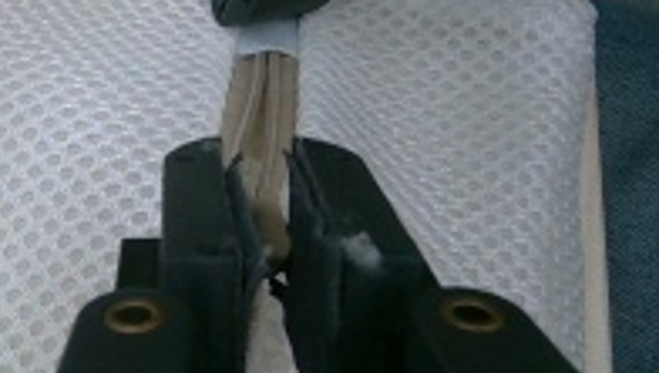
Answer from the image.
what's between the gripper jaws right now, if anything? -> a beige, cord-like strip
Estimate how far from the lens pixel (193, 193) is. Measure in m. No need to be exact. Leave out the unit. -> 0.08
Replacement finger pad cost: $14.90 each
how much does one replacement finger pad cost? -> One replacement finger pad costs $14.90.
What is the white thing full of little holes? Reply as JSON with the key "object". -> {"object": "mesh fabric"}
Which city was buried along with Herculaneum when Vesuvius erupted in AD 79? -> Pompeii was buried in that eruption.
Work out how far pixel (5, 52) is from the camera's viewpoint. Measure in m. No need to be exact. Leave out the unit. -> 0.15
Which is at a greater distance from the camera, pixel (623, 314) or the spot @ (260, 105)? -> pixel (623, 314)
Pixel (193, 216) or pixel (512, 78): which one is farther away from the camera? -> pixel (512, 78)
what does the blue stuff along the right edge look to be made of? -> denim-like fabric
